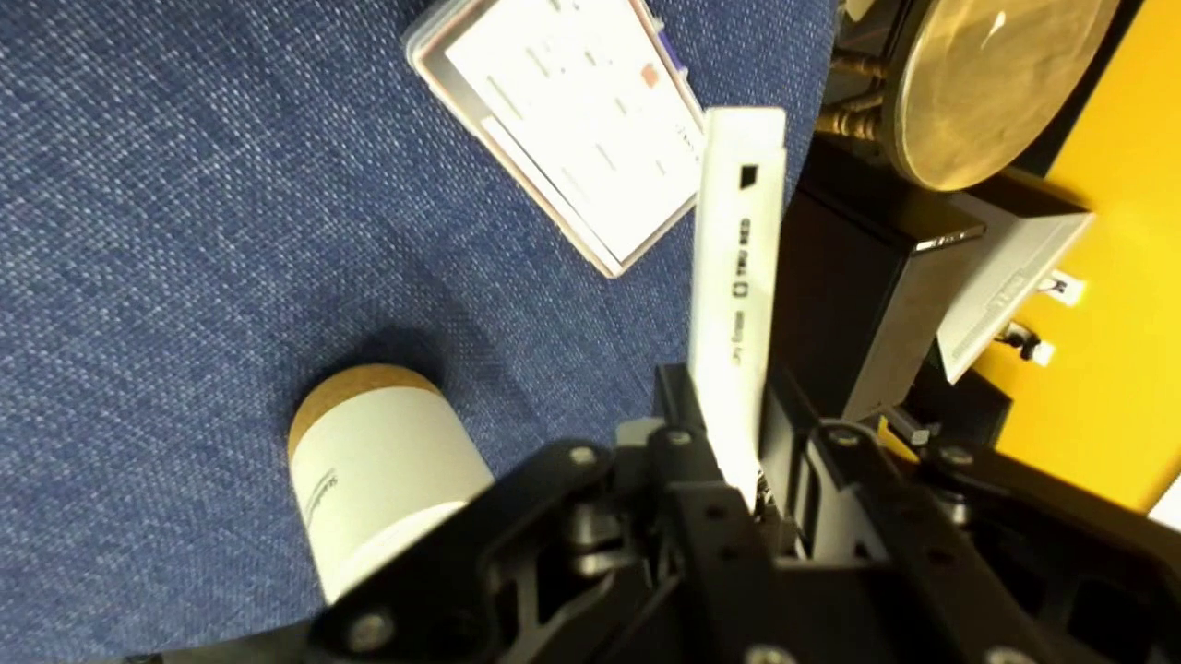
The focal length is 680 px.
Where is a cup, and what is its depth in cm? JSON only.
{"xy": [388, 470], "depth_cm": 28.6}
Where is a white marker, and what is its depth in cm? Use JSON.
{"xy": [739, 249], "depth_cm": 14.7}
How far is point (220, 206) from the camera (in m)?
0.27
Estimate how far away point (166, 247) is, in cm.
27.2
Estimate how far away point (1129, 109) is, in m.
1.23
